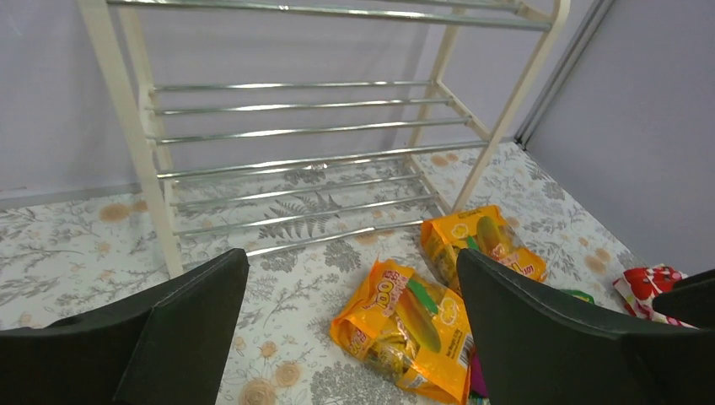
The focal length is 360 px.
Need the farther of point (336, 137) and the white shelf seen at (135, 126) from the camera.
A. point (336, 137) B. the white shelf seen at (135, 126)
A

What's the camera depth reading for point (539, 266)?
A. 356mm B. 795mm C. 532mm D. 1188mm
C

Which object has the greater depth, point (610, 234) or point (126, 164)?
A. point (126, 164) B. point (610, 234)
B

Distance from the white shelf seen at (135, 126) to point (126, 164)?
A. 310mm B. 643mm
A

